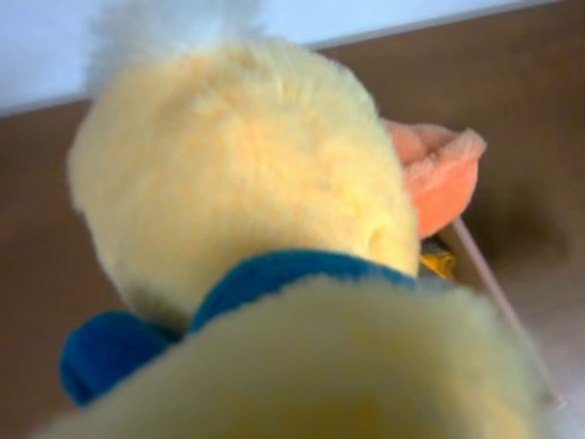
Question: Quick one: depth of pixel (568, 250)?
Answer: 437 mm.

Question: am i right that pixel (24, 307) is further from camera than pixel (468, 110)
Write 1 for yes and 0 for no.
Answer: 0

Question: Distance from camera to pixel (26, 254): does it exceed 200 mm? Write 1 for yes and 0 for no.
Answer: 1

